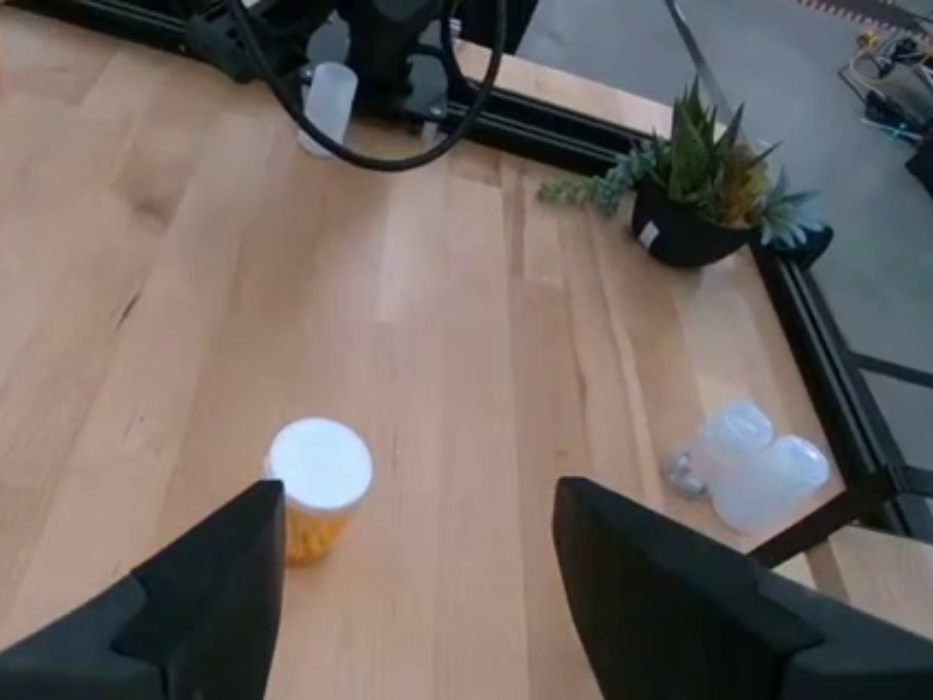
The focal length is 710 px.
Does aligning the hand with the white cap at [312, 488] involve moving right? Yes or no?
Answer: no
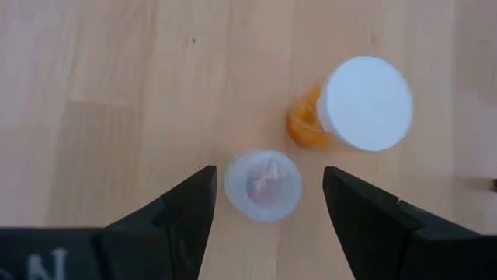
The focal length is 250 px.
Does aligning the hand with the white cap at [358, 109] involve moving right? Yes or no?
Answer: yes
